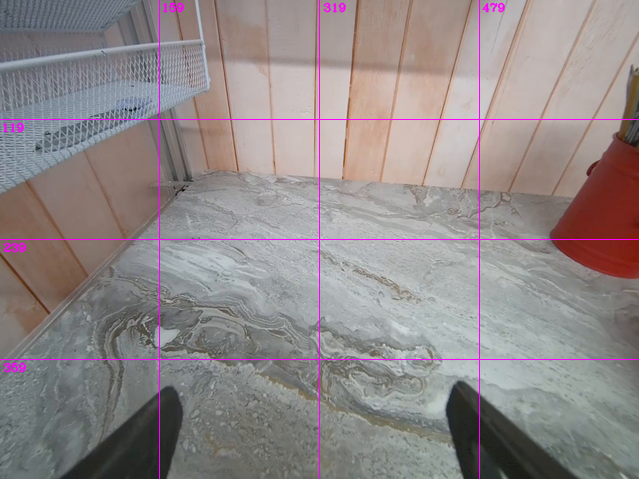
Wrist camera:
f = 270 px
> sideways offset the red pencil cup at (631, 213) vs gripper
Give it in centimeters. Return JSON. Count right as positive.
{"right_cm": 30.7}
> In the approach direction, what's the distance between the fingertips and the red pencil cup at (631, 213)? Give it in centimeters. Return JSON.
{"estimate_cm": 18.0}
